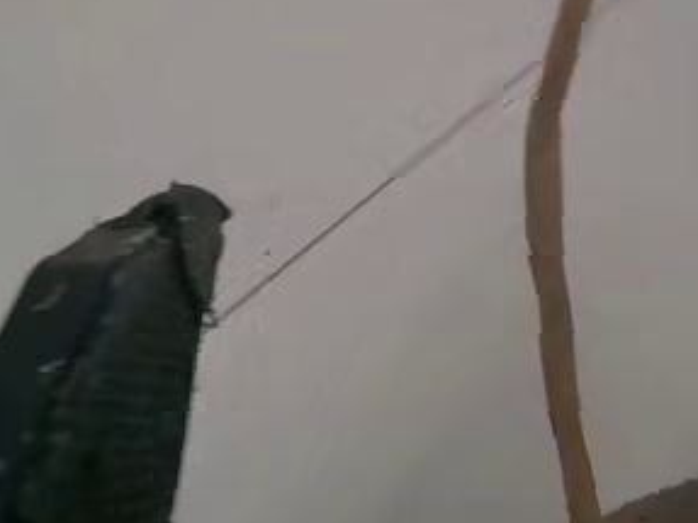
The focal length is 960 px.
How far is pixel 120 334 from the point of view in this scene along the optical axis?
0.08m

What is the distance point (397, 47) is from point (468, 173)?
3.00 inches

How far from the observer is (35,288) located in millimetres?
83

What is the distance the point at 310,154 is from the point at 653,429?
5.93 inches

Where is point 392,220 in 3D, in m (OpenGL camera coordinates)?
(0.015, 0.014, -0.325)

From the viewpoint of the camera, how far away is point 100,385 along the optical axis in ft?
0.24

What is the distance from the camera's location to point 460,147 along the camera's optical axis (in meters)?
0.35

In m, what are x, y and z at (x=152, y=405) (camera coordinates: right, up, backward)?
(-0.016, -0.012, -0.084)

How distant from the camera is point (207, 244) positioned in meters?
0.10

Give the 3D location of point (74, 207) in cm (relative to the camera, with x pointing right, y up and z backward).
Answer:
(-9.1, 1.9, -32.9)

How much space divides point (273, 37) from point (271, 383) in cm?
16.3

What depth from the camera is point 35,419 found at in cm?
6.7

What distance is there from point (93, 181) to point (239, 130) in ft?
0.18

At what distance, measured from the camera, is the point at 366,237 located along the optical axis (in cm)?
32.0

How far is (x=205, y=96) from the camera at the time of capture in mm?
366

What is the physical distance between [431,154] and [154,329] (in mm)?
268

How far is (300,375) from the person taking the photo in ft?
0.94
